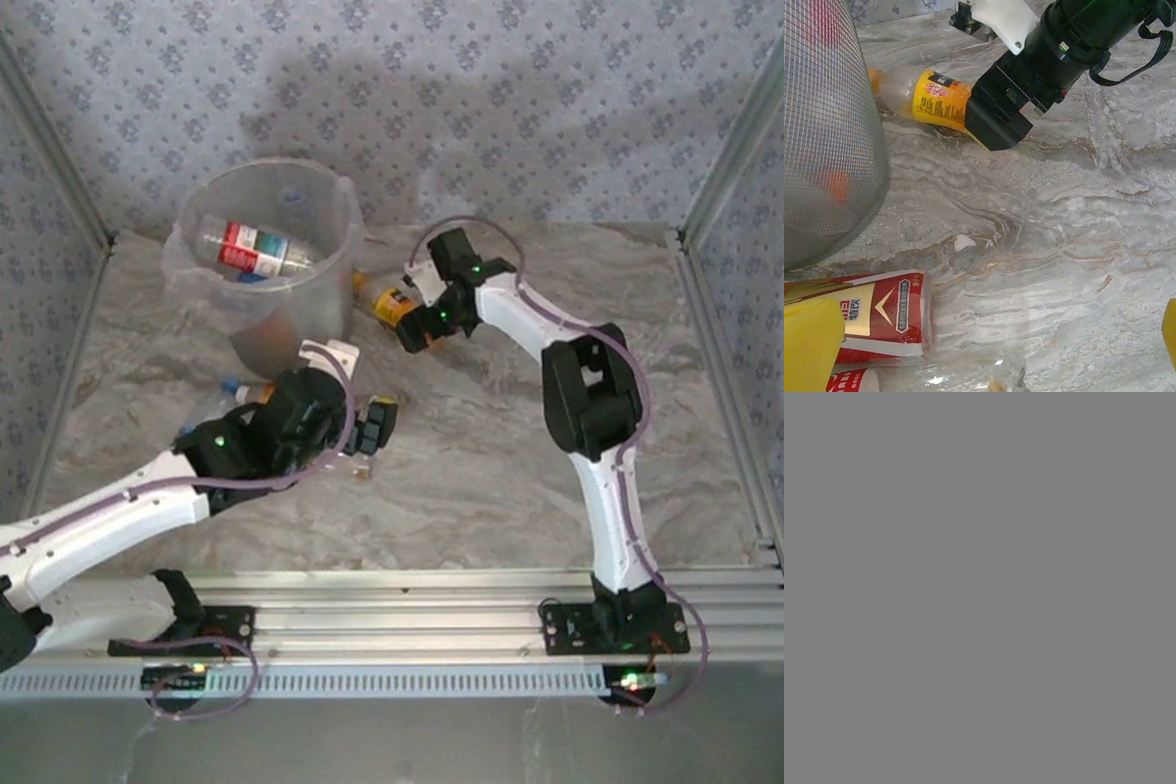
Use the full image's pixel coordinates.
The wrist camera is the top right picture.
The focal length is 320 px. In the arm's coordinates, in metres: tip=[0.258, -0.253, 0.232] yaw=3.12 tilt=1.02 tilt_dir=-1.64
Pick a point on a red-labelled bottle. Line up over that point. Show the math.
Red-labelled bottle: at (872, 314)
Spot straight below the gripper: (984, 372)
Error right in the image: about -0.084 m
Error up in the image: about 0.032 m
Image right, in the arm's axes = (cos(yaw), sin(yaw)) = (cos(3.12), sin(3.12)) = (-1.000, 0.022)
Image up, in the arm's axes = (-sin(yaw), cos(yaw)) = (-0.022, -1.000)
Move = error right * image right + error up * image up = -0.084 * (-1.000, 0.022) + 0.032 * (-0.022, -1.000) = (0.083, -0.034) m
Goal = tip + move = (0.258, -0.253) + (0.083, -0.034) = (0.341, -0.287) m
Distance to move = sqrt(0.083^2 + (-0.034)^2) = 0.090 m
Lined up before the move (within 0.02 m)? 0.090 >= 0.02, so no
